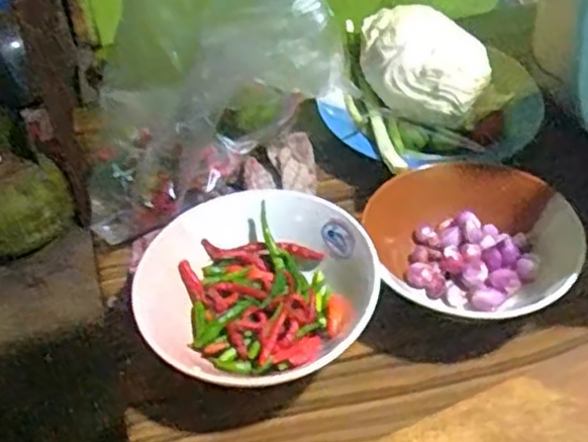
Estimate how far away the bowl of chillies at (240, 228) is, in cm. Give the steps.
Edge pixels: (130, 290), (380, 290)
Physical span ~ 17.5 cm
Apparent span = 380 - 130 = 250 px
Focal length ~ 750 px
Distance = focal length * physical span / apparent span = 750 * 17.5 / 250 = 52.5 cm
